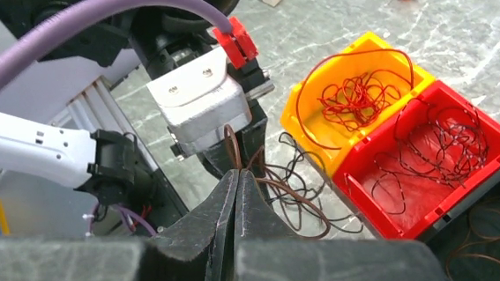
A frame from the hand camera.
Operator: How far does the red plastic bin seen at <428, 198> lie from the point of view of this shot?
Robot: Depth: 44.4 cm.
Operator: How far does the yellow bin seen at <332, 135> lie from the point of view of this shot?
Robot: Depth: 52.2 cm.
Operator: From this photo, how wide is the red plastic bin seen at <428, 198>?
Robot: Just about 12.0 cm.
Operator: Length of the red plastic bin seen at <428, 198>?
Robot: Estimated 18.2 cm.
